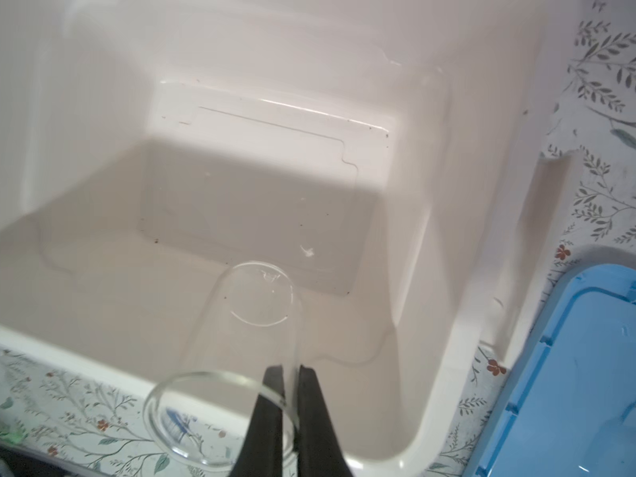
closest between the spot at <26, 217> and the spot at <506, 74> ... the spot at <506, 74>
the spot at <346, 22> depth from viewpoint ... 0.159 m
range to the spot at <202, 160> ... 0.294 m
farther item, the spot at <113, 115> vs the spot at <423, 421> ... the spot at <113, 115>
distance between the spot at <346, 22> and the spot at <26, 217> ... 0.264 m
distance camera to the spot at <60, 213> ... 0.205 m
